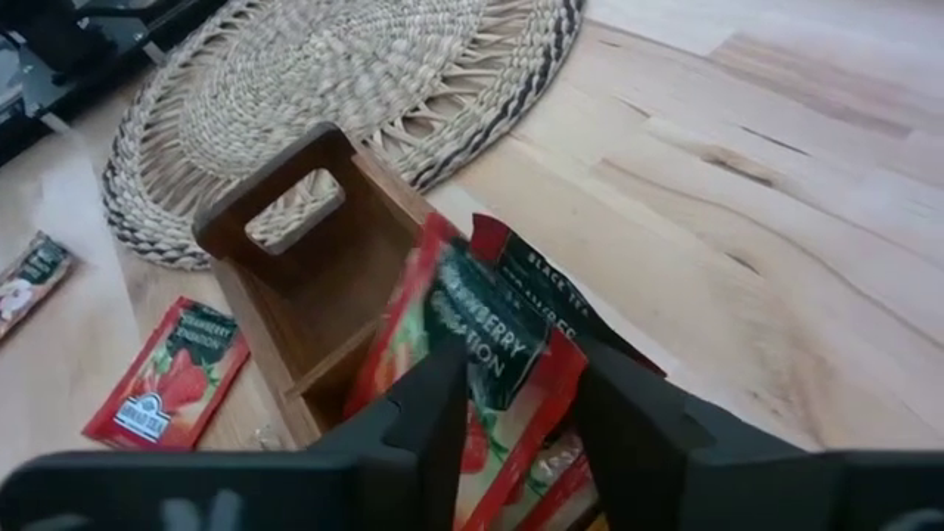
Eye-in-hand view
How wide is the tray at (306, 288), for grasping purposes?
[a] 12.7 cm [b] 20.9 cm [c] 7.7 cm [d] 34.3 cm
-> [c] 7.7 cm
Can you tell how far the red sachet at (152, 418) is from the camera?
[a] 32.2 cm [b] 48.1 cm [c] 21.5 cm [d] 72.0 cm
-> [c] 21.5 cm
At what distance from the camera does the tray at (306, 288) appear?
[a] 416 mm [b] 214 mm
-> [b] 214 mm
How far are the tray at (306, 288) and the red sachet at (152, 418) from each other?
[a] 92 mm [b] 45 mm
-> [a] 92 mm
